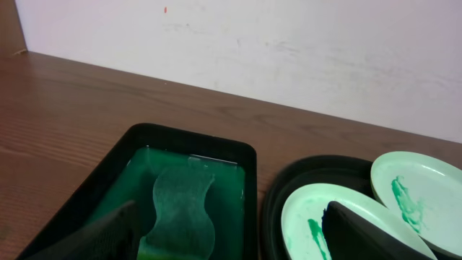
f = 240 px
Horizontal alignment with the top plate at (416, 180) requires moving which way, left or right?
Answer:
right
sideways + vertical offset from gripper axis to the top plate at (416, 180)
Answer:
right: 0.308 m, down: 0.176 m
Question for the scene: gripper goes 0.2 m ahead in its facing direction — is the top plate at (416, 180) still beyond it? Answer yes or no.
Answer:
yes
